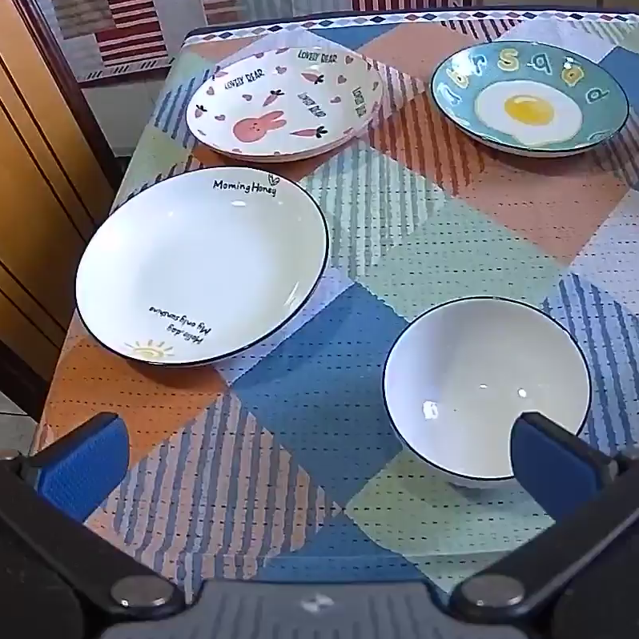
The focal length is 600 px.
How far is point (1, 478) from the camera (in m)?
0.081
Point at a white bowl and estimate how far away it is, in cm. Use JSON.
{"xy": [476, 363], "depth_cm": 36.0}
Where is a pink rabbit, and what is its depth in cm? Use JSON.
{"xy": [250, 129], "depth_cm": 58.8}
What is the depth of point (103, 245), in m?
0.474
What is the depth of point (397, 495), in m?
0.342
